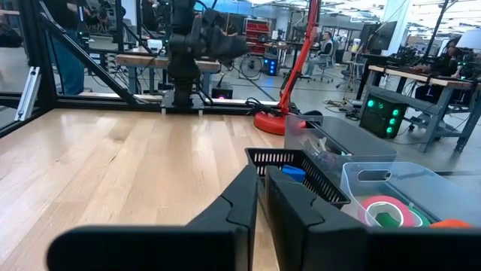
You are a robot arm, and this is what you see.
Looking down the gripper's axis, the fingertips are behind the black basket at <264, 157> by 11.7 inches.
The lateral move that lines the hand up with the black basket at <264, 157> is 1.3 inches right.
